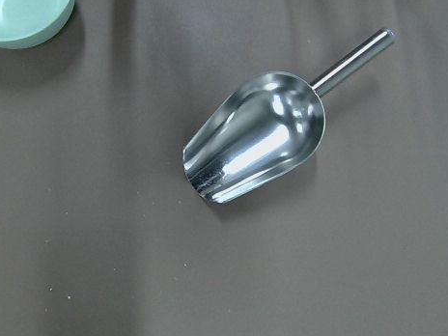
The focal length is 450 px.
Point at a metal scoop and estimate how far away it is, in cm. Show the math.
Location: (266, 128)
Edge pixels: (272, 71), (314, 151)
Size in the image = √((314 - 272)² + (151 - 71)²) = 90 px
Real size ≈ 8.7 cm
Distance from the camera = focal length × real size / size in the image = 450 × 8.7 / 90 = 43.5 cm
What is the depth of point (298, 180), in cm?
45.1
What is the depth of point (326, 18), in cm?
48.4
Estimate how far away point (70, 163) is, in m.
0.458
